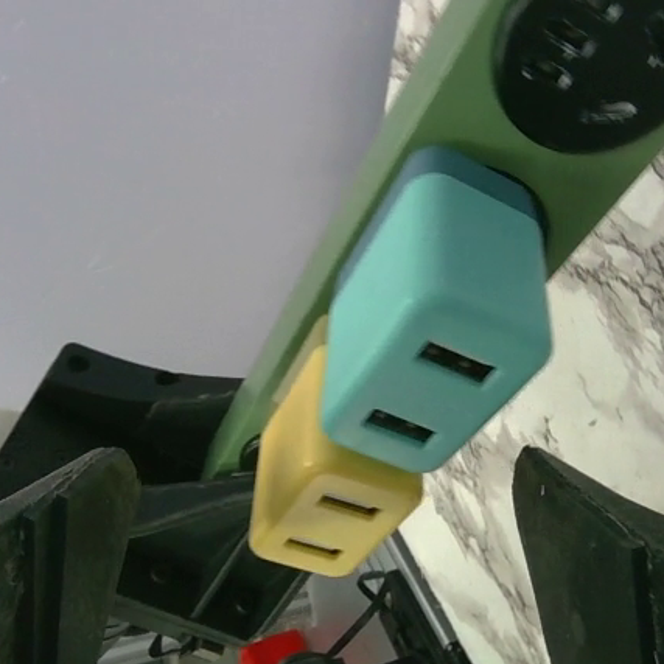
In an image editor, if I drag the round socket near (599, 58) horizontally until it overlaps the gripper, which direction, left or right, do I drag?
Left

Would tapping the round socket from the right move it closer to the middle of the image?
Yes

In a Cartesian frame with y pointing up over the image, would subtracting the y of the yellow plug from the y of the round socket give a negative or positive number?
Positive

